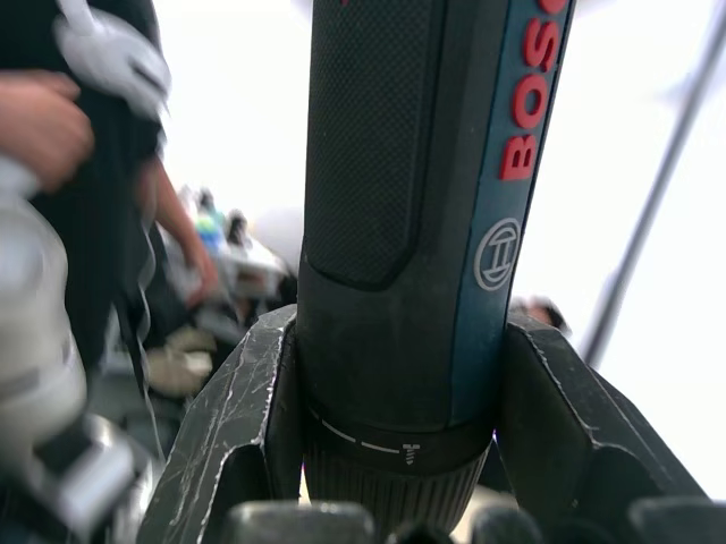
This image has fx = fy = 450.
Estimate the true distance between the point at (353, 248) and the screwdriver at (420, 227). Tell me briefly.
~0.010 metres

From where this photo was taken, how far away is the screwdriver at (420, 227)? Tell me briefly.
About 0.060 metres.

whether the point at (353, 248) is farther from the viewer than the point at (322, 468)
no

